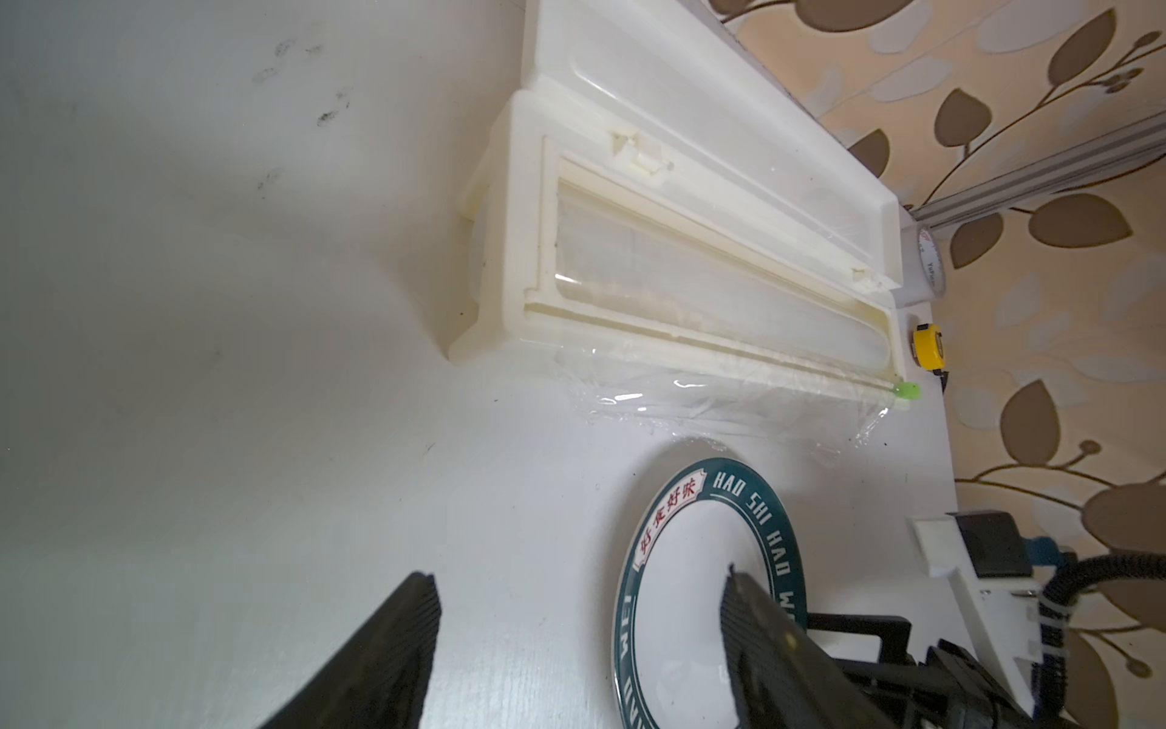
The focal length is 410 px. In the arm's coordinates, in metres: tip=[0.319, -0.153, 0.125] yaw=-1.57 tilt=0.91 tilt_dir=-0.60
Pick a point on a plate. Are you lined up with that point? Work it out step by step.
Plate: at (714, 522)
Going straight down, the gripper lands at: (439, 536)
Error right in the picture ≈ 0.187 m
Error up in the picture ≈ -0.007 m (as if seen from straight overhead; perspective puts the point's pixel above the landing spot)
Picture right, in the arm's axes = (cos(yaw), sin(yaw)) = (cos(-1.57), sin(-1.57)) = (0.001, -1.000)
Picture up, in the arm's axes = (-sin(yaw), cos(yaw)) = (1.000, 0.001)
Move = error right · picture right + error up · picture up = 0.187 · (0.001, -1.000) + (-0.007) · (1.000, 0.001) = (-0.007, -0.187) m
Goal = tip + move = (0.319, -0.153) + (-0.007, -0.187) = (0.312, -0.340) m
Length of the move = √((-0.007)² + (-0.187)²) = 0.187 m
Lined up (within 0.02 m)? 0.187 ≥ 0.02, so no
